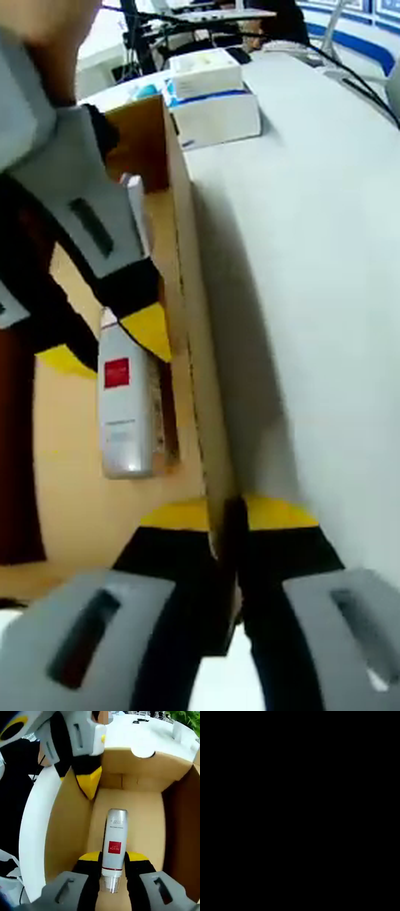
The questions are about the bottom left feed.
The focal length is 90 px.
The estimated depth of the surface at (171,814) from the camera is 12.2 cm.
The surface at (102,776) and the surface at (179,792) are 13.2 cm apart.
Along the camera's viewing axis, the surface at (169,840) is 11.0 cm out.
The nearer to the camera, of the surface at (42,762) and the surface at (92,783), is the surface at (92,783).
